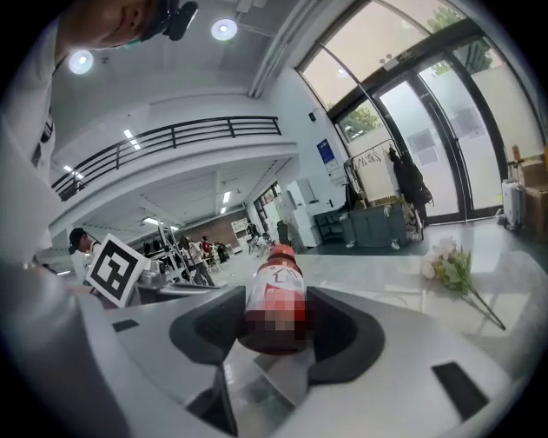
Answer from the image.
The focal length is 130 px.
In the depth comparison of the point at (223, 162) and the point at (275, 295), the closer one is the point at (275, 295).
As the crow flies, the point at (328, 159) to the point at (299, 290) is 9.6 ft.
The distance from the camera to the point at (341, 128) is 7.4 ft.
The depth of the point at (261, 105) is 10.5 ft.
